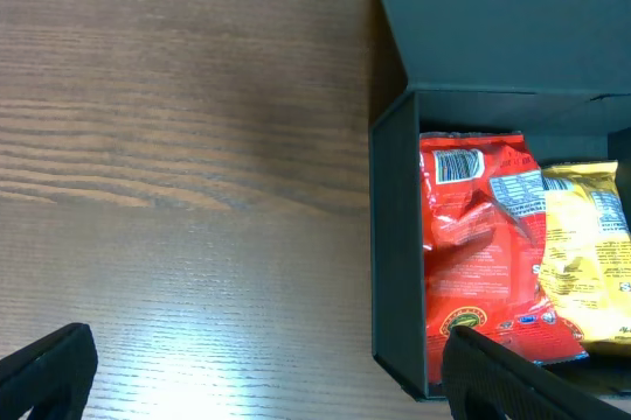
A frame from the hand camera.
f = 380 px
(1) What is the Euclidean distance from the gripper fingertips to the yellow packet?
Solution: roughly 27.0 cm
